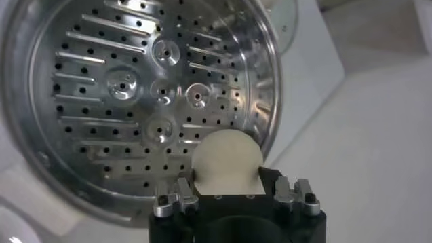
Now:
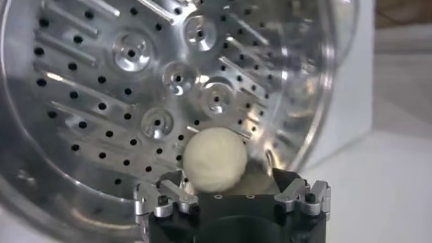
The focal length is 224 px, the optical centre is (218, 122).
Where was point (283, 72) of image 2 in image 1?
[241, 57]
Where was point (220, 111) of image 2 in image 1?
[203, 105]
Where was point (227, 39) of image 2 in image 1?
[188, 48]
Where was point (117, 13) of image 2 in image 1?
[103, 62]
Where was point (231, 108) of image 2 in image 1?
[211, 99]
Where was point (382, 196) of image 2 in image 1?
[369, 127]
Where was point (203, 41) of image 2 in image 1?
[171, 57]
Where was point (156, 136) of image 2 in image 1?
[162, 140]
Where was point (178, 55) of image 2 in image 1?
[156, 74]
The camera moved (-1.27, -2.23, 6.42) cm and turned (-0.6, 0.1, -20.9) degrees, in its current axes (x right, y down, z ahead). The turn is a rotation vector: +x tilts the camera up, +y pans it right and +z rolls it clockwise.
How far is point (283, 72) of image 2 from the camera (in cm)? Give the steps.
Match in image 1: (241, 57)
Lens distortion: small
Without the rotation = (241, 57) rotated by (0.6, -0.1, 20.9) degrees = (263, 67)
Parallax in x = 263 - 283 = -20 px
Pixels from centre = 263 - 218 = 45 px
Depth = (focal length × move right - pixels from centre × move ahead) / parallax = (224 × (-1.27) - 45 × 6.42) / (-20) = (-284.48 - 288.9) / (-20) = -573.38 / (-20) = 28.7 cm
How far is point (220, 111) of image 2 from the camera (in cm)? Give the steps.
Match in image 1: (203, 105)
Lens distortion: small
Without the rotation = (203, 105) rotated by (0.6, -0.1, 20.9) degrees = (210, 98)
Parallax in y = 98 - 111 = -13 px
Pixels from centre = 98 - 122 = -24 px
Depth = (focal length × move down - pixels from centre × move ahead) / parallax = (224 × (-2.23) - (-24) × 6.42) / (-13) = (-499.52 - (-154.08)) / (-13) = -345.44 / (-13) = 26.6 cm
